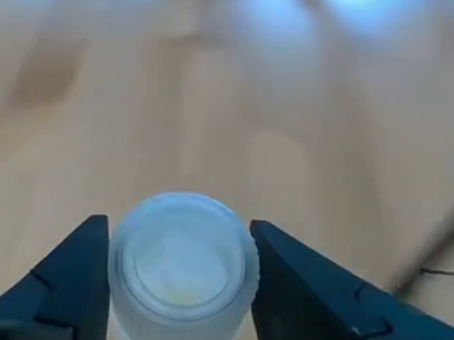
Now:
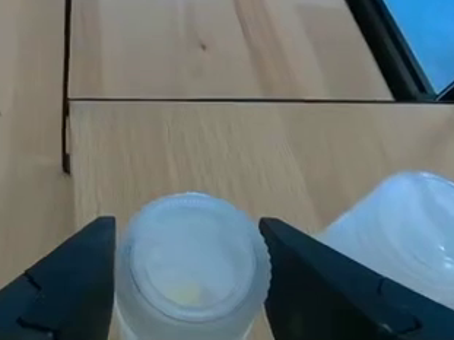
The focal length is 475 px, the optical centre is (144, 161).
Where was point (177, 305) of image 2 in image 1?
moved
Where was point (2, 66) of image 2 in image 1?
[308, 212]
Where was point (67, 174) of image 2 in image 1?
hidden
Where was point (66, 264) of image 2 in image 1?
on the gripper
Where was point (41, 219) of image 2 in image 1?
out of view
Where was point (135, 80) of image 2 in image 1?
[426, 231]
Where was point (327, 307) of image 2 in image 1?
on the gripper
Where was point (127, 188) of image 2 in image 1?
out of view
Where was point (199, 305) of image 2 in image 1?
moved
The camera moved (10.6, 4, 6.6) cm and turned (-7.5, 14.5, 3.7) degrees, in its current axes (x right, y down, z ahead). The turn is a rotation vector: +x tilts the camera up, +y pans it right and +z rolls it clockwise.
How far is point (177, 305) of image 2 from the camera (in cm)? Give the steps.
Same point in image 1: it moved, so can't triangulate
Depth ≈ 9.6 cm
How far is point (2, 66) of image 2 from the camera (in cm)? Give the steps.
Same point in image 1: (308, 212)
Lens distortion: small
Without the rotation = (308, 212) rotated by (7.5, -14.5, -3.7) degrees = (182, 142)
Disparity in x = 182 − 2 = 180 px
Pixels from centre = 182 − 144 = 38 px
Depth = (focal length × move right − pixels from centre × move ahead) ÷ disparity = (475 × 10.6 − 38 × 6.6) ÷ 180 = (5035 − 250.8) ÷ 180 = 4784.2 ÷ 180 = 26.6 cm
